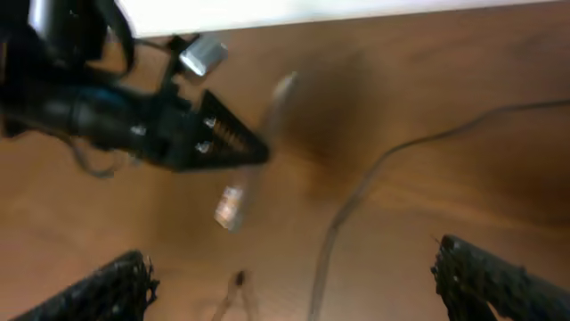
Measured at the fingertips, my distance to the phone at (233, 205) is 0.179 m.
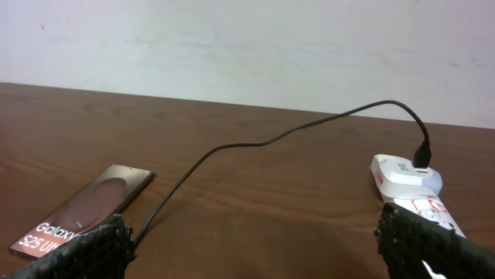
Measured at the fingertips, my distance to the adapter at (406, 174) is 0.291 m.
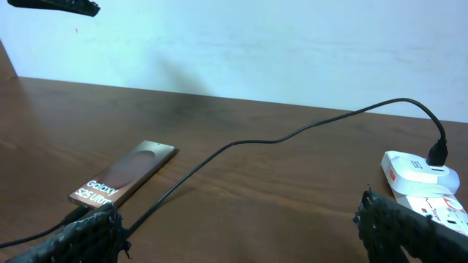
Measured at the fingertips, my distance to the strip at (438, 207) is 0.310 m.
